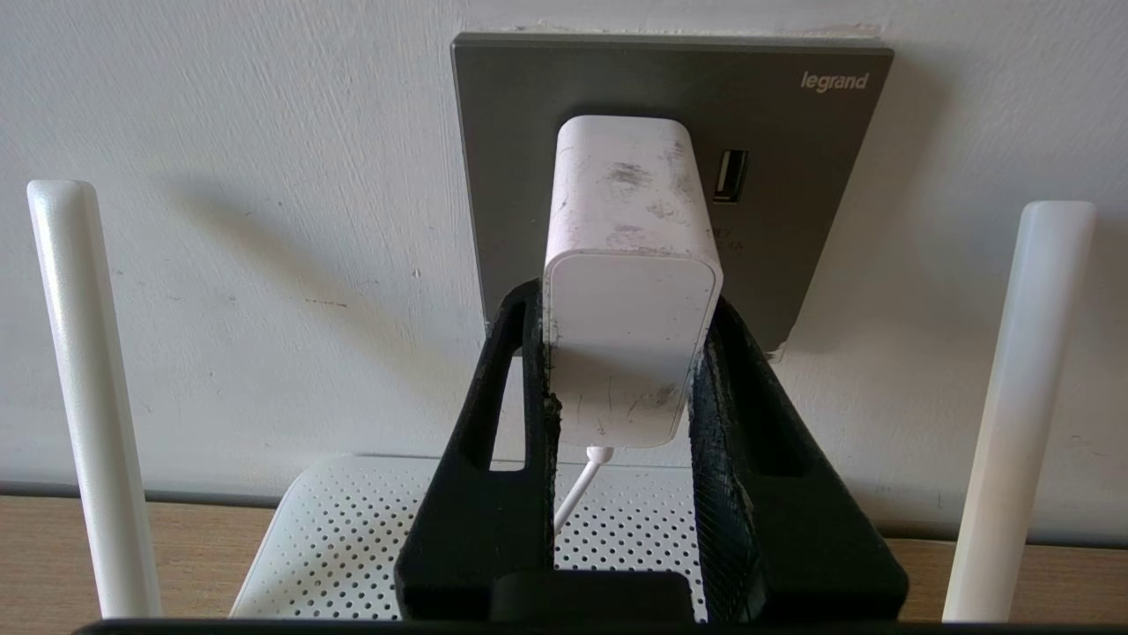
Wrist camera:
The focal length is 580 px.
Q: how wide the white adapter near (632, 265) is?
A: Roughly 3.0 centimetres.
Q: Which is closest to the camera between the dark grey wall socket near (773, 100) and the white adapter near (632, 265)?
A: The white adapter.
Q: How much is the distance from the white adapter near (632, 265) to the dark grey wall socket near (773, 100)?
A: Roughly 5.1 centimetres.
